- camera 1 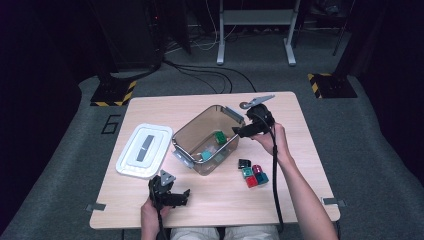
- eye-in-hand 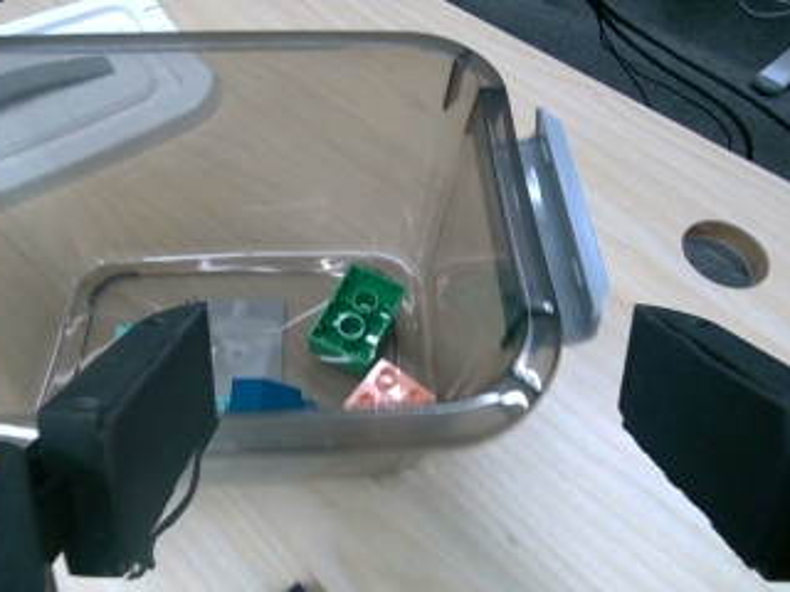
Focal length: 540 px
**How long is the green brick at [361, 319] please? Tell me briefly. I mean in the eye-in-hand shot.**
2.1 in or so.

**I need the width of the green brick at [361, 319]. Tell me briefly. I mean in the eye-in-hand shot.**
About 1.3 in across.

